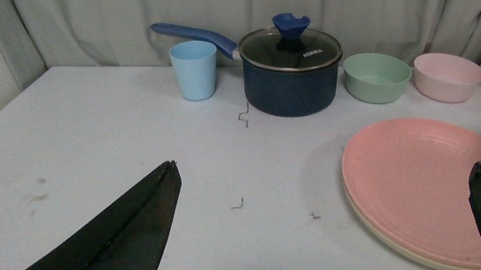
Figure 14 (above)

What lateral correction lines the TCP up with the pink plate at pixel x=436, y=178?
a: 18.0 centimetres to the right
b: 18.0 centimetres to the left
a
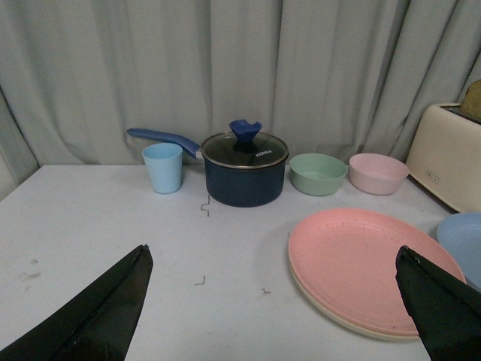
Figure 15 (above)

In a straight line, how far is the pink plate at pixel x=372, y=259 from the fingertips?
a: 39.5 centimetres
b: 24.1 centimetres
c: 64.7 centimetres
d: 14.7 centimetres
a
